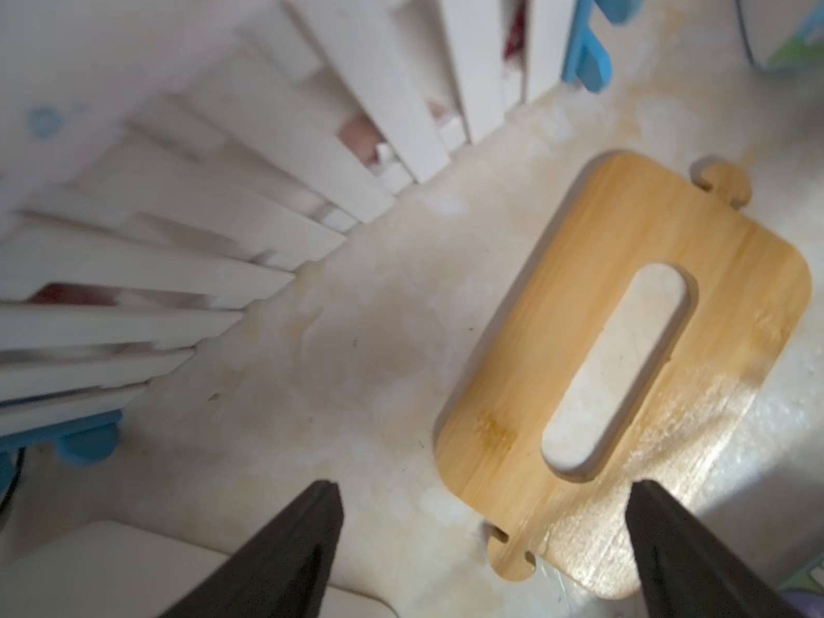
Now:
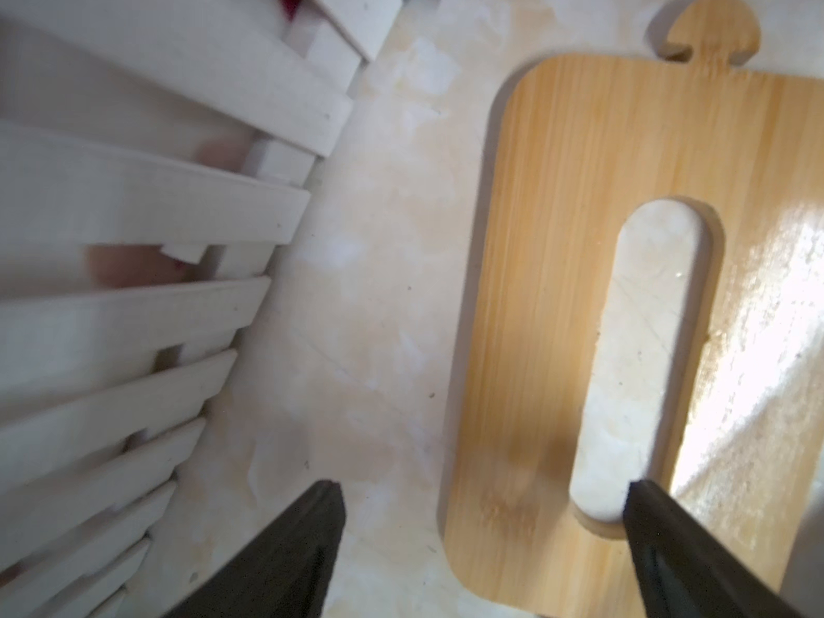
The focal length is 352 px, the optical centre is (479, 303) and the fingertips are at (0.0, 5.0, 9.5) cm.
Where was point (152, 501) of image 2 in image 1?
[220, 318]
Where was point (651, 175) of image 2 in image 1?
[667, 247]
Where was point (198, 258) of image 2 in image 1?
[385, 157]
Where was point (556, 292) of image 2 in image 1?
[584, 292]
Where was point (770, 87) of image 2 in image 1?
[748, 228]
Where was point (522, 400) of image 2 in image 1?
[535, 357]
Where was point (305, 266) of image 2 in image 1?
[420, 204]
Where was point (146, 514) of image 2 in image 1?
[210, 328]
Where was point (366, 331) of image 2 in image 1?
[443, 265]
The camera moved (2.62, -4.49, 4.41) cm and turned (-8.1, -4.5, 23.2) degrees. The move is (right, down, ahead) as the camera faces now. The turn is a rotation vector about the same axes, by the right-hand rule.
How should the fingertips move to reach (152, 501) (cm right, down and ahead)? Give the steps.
Match in image 1: (220, 318)
Lens distortion: small, but non-square pixels can throw off triangulation
Depth by eye ≈ 13.3 cm
Right of the camera ≈ -12.4 cm
Down from the camera ≈ 7.0 cm
From the fingertips = (right, down, depth) - fingertips = (-12.4, 7.0, 13.3) - (0.0, 5.0, 9.5) = (-12.4, 2.0, 3.8) cm
Is that point where the fingertips would close? no
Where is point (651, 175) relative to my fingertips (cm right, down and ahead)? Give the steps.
Match in image 1: (667, 247)
Lens distortion: small
Corrected for the turn = (667, 247) rotated by (8.1, 4.5, -23.2) degrees = (662, 109)
Parallax in y = 109 - 175 = -66 px
Pixels from centre = 109 - 303 = -194 px
Depth = (focal length * move down - pixels from centre * move ahead) / parallax = (352 * (-4.49) - (-194) * 4.41) / (-66) = (-1580.48 - (-855.54)) / (-66) = -724.94 / (-66) = 11.0 cm
Right of the camera ≈ 5.4 cm
Down from the camera ≈ -3.7 cm
From the fingertips = (right, down, depth) - fingertips = (5.4, -3.7, 11.0) - (0.0, 5.0, 9.5) = (5.4, -8.7, 1.5) cm
Is that point where the fingertips would close? no
